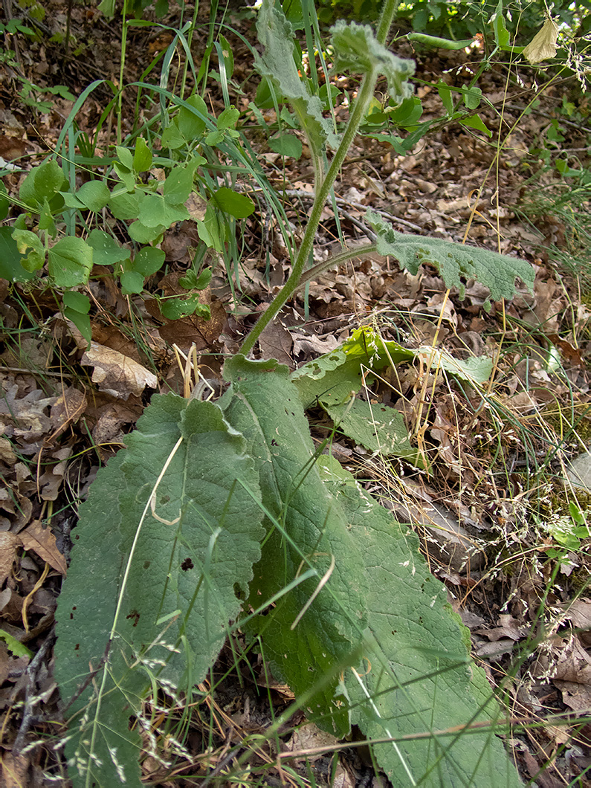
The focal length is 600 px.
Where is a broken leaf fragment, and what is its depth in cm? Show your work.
Pixel: (117, 372)
Opposite edges: (84, 354), (155, 388)
Span in pixels = sqrt((155 - 84)^2 + (388 - 354)^2) = 79 px
True span ≈ 6.1 cm
Depth = focal length * true span / span in pixels = 600 * 6.1 / 79 = 46.3 cm
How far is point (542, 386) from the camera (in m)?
0.64
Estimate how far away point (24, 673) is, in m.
0.35
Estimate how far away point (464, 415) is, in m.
0.57
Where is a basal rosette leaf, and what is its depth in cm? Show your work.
Pixel: (298, 546)
Opposite edges: (260, 363), (336, 731)
Span in pixels = sqrt((336 - 260)^2 + (731 - 363)^2) = 376 px
True span ≈ 23.5 cm
Depth = focal length * true span / span in pixels = 600 * 23.5 / 376 = 37.5 cm
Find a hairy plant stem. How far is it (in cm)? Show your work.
Pixel: (315, 211)
Opposite edges: (246, 353), (391, 0)
Span in pixels = sqrt((391 - 246)^2 + (353 - 0)^2) = 382 px
True span ≈ 26.0 cm
Depth = focal length * true span / span in pixels = 600 * 26.0 / 382 = 40.8 cm
